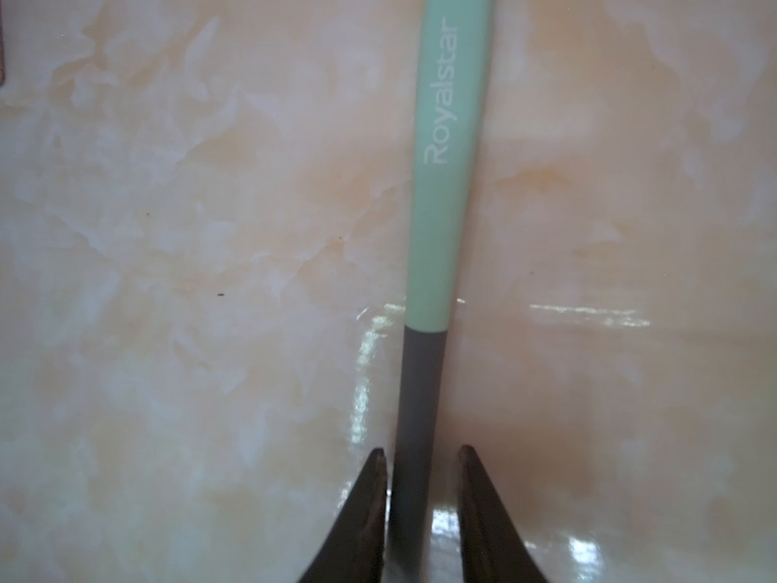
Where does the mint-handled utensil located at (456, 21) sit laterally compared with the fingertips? From here, 0.009 m right.
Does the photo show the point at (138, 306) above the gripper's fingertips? Yes.
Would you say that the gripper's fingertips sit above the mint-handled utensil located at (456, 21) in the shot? No.
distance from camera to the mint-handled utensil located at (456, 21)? About 0.085 m from the camera.
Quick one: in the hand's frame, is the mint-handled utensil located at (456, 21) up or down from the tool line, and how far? Estimate: 0.106 m up.
